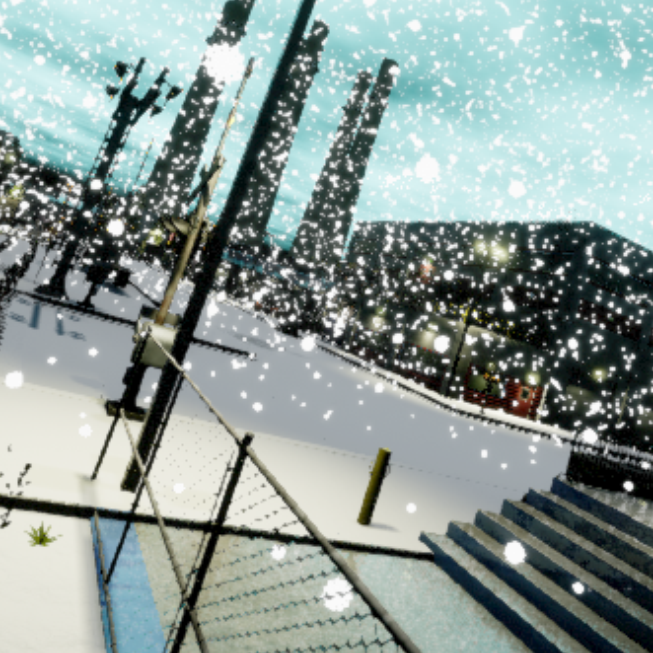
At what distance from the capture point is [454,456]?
21.3 metres

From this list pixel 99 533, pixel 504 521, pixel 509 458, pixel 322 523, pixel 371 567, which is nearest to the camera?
pixel 99 533

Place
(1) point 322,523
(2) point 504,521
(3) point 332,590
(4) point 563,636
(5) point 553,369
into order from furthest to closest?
1. (5) point 553,369
2. (2) point 504,521
3. (1) point 322,523
4. (4) point 563,636
5. (3) point 332,590

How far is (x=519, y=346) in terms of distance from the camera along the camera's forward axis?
4332 cm

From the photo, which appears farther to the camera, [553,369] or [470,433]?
[553,369]

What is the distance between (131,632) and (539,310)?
44.9m

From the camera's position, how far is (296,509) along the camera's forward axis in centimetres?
353

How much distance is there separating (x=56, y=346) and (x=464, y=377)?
2834cm

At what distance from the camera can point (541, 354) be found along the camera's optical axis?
44.2 metres

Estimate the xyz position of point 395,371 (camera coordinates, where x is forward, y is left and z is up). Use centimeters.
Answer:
(4815, -538, -316)

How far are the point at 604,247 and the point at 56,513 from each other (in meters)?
44.9

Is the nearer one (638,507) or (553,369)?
(638,507)

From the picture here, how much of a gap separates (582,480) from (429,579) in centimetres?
482

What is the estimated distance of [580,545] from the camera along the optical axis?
967cm

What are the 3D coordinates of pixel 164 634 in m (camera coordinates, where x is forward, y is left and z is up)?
(6.29, 1.36, -2.63)

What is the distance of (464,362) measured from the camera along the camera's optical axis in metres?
41.5

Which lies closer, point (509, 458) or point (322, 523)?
point (322, 523)

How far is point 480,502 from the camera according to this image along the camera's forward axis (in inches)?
576

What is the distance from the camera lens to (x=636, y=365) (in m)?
47.7

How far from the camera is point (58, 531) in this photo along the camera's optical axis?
25.2ft

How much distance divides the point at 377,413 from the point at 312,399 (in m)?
3.18

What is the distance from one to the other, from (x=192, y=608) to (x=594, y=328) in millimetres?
46359

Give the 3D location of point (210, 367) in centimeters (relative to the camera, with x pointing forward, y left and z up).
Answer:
(2379, 403, -131)
